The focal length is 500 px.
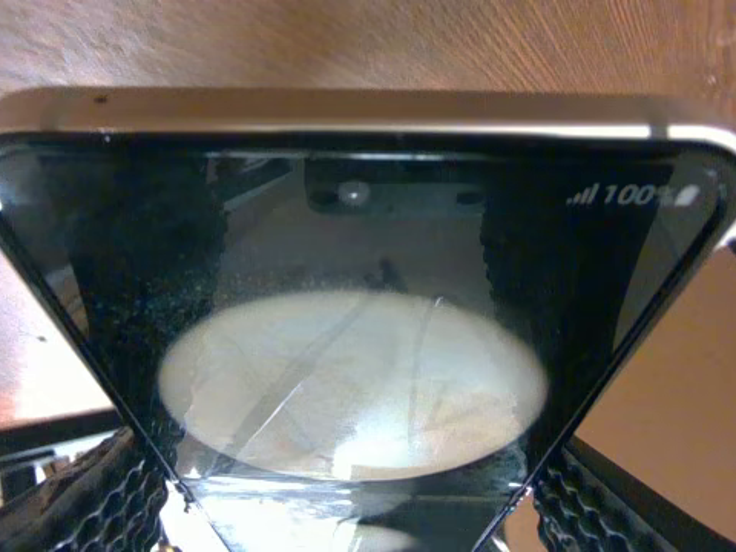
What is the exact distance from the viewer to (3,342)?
0.231m

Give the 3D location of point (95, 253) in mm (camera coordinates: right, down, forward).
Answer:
(-30, -2, 55)

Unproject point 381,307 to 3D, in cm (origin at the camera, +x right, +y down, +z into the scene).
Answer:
(0.2, 0.4, 6.3)

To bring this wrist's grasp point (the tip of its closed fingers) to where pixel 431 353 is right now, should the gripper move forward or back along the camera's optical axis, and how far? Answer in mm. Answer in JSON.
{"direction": "back", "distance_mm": 27}

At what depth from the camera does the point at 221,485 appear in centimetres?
9.4

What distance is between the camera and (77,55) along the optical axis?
4.44 inches

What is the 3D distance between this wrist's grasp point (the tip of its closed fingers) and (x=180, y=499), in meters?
0.038

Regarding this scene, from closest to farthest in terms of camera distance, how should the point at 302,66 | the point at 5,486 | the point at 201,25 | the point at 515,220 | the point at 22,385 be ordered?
the point at 515,220, the point at 201,25, the point at 302,66, the point at 22,385, the point at 5,486

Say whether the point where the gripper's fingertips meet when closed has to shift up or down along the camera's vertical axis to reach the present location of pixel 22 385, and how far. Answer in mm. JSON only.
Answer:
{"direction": "down", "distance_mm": 32}

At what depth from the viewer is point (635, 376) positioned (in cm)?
82.2

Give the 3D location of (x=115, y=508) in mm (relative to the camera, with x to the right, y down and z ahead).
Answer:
(-38, 35, 74)

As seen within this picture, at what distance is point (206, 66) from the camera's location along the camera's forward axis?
0.429 feet

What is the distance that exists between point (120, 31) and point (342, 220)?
0.094m

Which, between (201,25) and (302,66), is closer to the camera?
(201,25)

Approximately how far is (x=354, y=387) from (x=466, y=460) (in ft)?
0.094

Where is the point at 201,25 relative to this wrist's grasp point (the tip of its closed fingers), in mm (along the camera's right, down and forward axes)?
(-38, -94, 24)

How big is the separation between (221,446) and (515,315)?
0.054 m

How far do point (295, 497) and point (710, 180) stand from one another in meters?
0.087

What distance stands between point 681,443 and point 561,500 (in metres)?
0.853

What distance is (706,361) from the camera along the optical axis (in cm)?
77.1

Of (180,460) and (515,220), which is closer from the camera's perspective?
(515,220)

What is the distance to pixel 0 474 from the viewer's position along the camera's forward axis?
0.380 meters

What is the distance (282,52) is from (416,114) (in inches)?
4.10

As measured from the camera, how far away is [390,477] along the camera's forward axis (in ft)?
0.302

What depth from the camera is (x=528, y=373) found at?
7.1 cm

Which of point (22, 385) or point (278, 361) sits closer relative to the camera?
point (278, 361)

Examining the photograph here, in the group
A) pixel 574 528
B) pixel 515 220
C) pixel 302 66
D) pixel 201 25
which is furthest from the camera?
pixel 302 66
